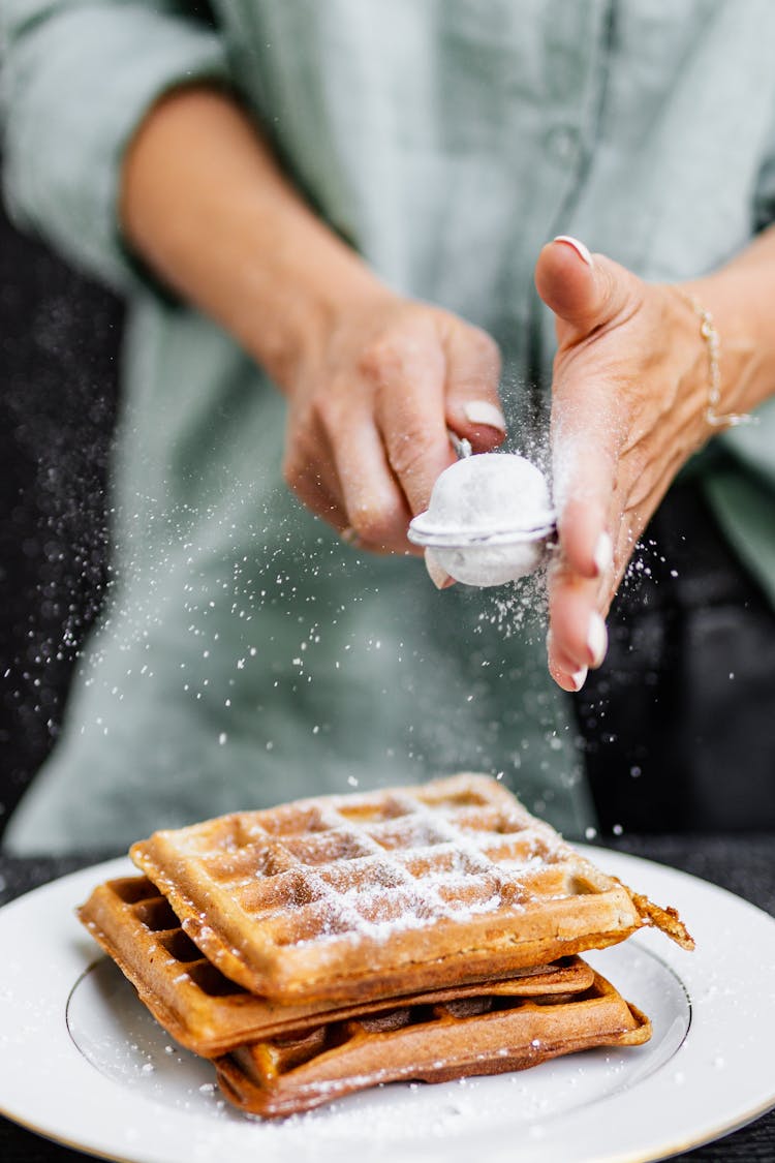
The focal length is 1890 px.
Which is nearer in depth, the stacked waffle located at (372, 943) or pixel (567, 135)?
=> the stacked waffle located at (372, 943)
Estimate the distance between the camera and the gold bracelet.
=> 752 mm
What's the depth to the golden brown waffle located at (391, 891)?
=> 619 mm
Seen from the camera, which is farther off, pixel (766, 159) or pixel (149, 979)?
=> pixel (766, 159)
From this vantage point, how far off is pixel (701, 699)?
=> 1071 mm
